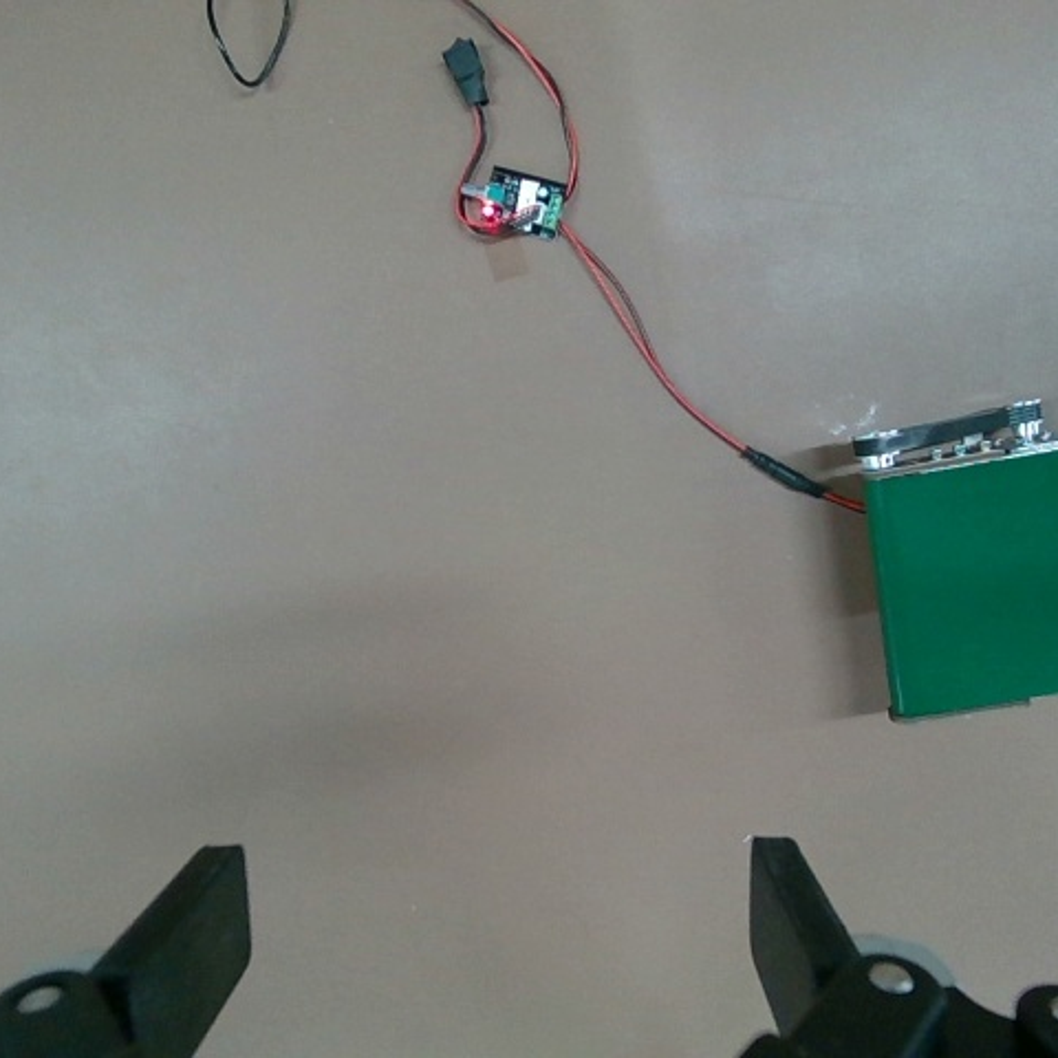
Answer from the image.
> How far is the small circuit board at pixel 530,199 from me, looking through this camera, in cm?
About 53.7 cm
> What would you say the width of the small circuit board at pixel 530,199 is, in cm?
About 3.4 cm
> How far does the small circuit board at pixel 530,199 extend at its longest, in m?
About 0.049 m
